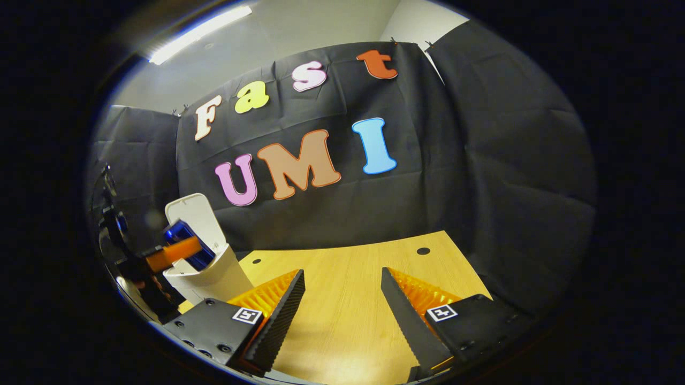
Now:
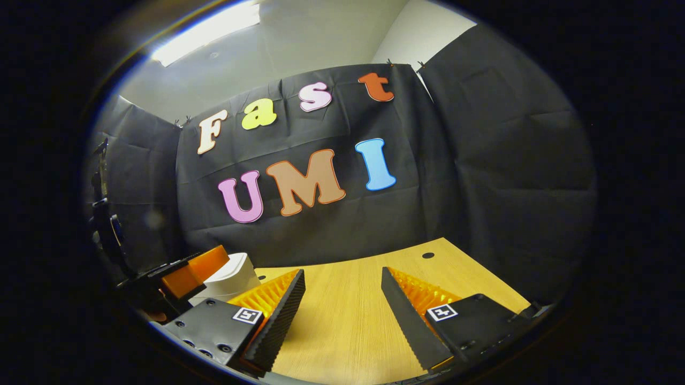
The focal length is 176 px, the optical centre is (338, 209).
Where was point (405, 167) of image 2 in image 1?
[408, 150]
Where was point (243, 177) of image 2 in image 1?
[237, 161]
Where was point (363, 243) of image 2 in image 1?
[358, 229]
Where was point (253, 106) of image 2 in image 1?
[246, 89]
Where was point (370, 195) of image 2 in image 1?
[367, 179]
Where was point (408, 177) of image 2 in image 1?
[410, 161]
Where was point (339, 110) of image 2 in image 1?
[334, 89]
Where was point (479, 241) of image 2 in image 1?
[483, 236]
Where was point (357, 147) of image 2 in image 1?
[354, 127]
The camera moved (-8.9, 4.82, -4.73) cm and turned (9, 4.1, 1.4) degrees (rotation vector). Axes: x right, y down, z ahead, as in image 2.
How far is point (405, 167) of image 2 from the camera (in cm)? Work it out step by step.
In image 1: (408, 150)
Lens distortion: too large to triangulate
Depth by eye: about 86.4 cm
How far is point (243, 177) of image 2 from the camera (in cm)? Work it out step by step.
In image 1: (237, 161)
Lens distortion: too large to triangulate
Depth by eye: about 86.9 cm
